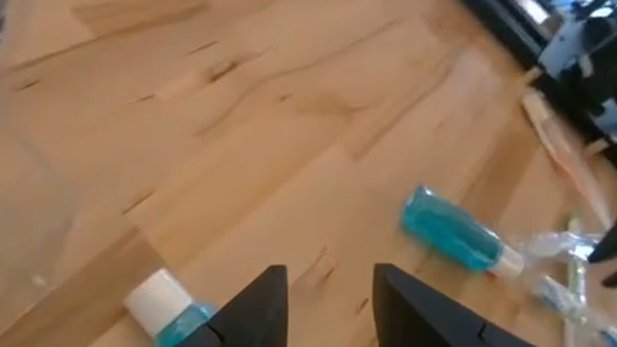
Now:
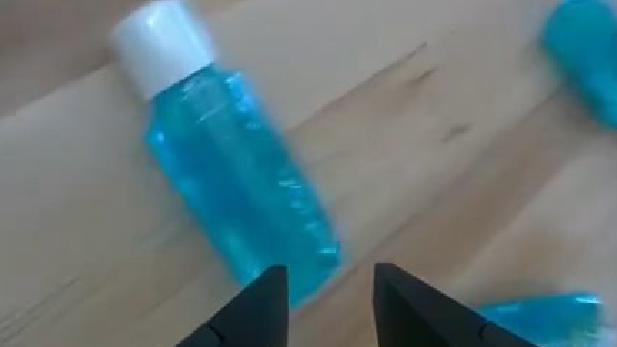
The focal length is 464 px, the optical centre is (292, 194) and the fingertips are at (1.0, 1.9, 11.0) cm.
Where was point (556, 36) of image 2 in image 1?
[411, 223]
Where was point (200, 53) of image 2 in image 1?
[185, 298]
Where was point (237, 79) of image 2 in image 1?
[210, 308]
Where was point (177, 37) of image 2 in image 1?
[168, 292]
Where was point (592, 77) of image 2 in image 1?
[446, 243]
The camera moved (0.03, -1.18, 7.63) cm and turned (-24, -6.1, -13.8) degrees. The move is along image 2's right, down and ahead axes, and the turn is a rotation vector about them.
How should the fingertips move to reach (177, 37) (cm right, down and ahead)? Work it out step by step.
Same point in image 1: (168, 292)
Lens distortion: small
With the camera's turn undone = (168, 292) rotated by (24, 6.1, 13.8) degrees = (223, 70)
Disparity in x = 223 − 177 = 46 px
Pixels from centre = 223 − 292 = -69 px
Depth = (focal length × move right − pixels from centre × move ahead) / disparity = (464 × 0.03 − (-69) × 7.63) / 46 = (13.92 − (-526.47)) / 46 = 540.39 / 46 = 11.7 cm
Right of the camera = (x − centre x) × depth / focal length = (177 − 292) × 11.7 / 464 = -2.9 cm
Down from the camera = (y − centre y) × depth / focal length = (37 − 194) × 11.7 / 464 = -4.0 cm
From the fingertips = (right, down, depth) − fingertips = (-2.9, -4.0, 11.7) − (1.0, 1.9, 11.0) = (-3.9, -5.9, 0.7) cm
Between the fingers? no
